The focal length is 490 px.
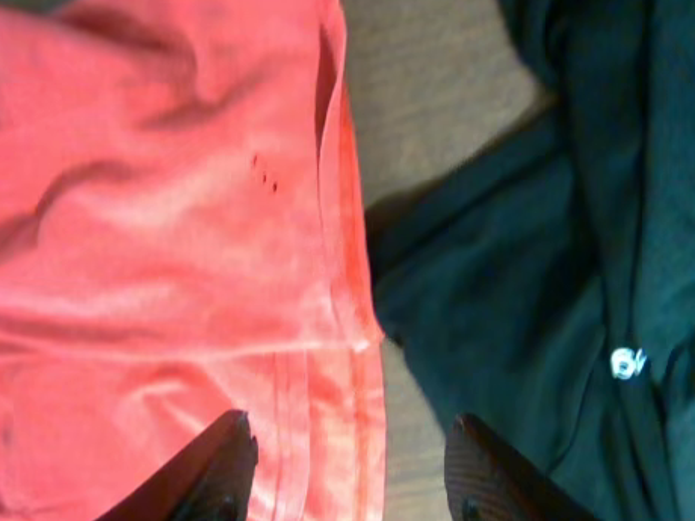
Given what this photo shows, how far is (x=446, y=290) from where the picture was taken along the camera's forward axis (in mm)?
200

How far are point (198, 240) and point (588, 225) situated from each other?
0.156 metres

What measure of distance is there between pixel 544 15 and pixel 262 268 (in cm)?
14.4

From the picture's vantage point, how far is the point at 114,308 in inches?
8.73

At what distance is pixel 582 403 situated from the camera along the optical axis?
208 millimetres

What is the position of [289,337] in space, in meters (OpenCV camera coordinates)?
(-0.025, 0.034, 0.215)

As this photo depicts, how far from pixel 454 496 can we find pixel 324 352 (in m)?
0.134

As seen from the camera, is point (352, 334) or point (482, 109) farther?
point (352, 334)

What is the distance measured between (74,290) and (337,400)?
130 millimetres

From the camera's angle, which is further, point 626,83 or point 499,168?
point 499,168

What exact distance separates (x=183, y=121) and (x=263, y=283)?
0.073m

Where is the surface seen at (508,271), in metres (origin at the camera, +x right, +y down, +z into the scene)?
(0.064, 0.004, 0.196)

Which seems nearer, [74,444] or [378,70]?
[378,70]

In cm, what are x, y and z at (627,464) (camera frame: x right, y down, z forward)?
(12.3, 9.0, 21.4)

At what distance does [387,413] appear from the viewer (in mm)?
231

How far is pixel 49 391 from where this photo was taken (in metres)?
0.247

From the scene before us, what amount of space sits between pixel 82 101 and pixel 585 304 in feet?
0.716

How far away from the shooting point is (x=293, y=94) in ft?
0.622

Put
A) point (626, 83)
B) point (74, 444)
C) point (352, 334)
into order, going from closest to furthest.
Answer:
point (626, 83) < point (352, 334) < point (74, 444)

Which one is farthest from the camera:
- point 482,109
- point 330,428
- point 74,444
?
point 74,444

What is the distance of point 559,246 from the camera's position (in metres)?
0.190

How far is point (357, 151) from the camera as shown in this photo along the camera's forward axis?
7.81 inches

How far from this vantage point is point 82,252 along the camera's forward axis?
216 mm
